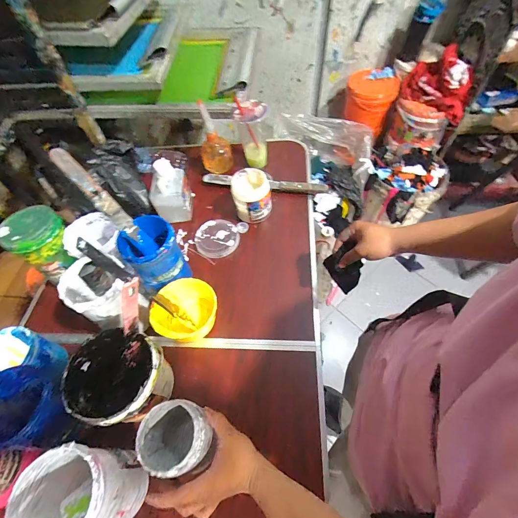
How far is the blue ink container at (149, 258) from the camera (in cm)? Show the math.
Opposite edges: (135, 217), (166, 285)
Actual size ≈ 14.1 cm
Size in the image = √((166 − 135)² + (285 − 217)²) = 75 px
Focal length ≈ 290 px
Distance from the camera = focal length × actual size / size in the image = 290 × 14.1 / 75 = 54.5 cm
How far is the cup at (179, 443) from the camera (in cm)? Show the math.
Opposite edges: (175, 398), (175, 478)
Actual size ≈ 10.5 cm
Size in the image = 478 − 398 = 80 px
Distance from the camera = focal length × actual size / size in the image = 290 × 10.5 / 80 = 38.1 cm
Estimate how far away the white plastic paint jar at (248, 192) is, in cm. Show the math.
Opposite edges: (251, 167), (251, 223)
Actual size ≈ 12.8 cm
Size in the image = 223 − 167 = 56 px
Distance from the camera = focal length × actual size / size in the image = 290 × 12.8 / 56 = 66.3 cm
